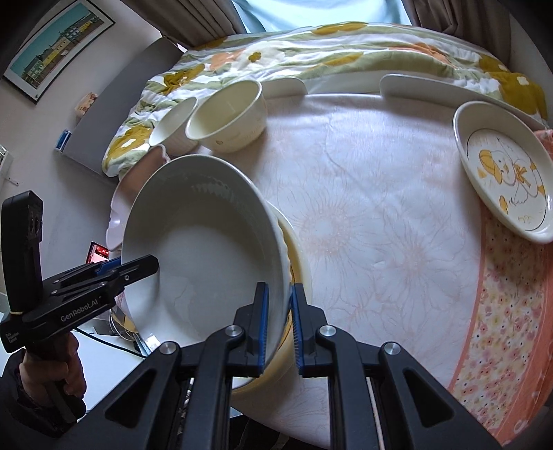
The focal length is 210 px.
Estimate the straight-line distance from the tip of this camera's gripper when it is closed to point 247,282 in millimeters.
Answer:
22

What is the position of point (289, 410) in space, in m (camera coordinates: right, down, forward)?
(0.011, 0.151, 0.138)

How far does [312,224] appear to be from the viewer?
189 millimetres

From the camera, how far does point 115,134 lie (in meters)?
0.809

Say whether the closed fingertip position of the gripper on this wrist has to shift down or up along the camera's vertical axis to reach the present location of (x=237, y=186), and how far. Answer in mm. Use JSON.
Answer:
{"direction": "up", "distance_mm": 68}

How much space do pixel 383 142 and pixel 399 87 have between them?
8.9 centimetres

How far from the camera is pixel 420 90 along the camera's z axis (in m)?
0.163

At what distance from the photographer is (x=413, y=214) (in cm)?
15.4

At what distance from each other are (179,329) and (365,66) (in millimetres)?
640

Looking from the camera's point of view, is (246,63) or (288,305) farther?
(246,63)

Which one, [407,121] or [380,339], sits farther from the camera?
[407,121]

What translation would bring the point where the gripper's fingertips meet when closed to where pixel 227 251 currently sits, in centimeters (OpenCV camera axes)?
(-3.5, -2.6, 1.4)

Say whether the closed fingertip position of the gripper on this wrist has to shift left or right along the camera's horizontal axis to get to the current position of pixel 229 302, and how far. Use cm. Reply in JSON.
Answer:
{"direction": "left", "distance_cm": 3.3}

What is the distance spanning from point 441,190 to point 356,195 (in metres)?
0.085

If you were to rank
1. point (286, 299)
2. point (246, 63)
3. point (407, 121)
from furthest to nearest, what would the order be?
point (246, 63), point (407, 121), point (286, 299)

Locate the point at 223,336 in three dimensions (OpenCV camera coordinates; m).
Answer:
(-0.020, 0.038, 0.071)

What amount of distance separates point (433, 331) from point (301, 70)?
2.552ft

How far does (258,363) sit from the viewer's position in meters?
0.063

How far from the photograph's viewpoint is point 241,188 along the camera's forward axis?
0.417 ft

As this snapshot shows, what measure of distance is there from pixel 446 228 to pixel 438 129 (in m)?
0.118

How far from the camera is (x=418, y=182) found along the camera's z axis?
0.160 meters

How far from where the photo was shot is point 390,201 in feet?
0.546

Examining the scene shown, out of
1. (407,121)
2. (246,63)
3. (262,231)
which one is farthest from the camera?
(246,63)

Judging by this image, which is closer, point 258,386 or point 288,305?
point 288,305

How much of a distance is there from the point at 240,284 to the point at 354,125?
205 millimetres

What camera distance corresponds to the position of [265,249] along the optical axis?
12.9cm

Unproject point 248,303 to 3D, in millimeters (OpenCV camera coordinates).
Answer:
(-18, 43, 131)
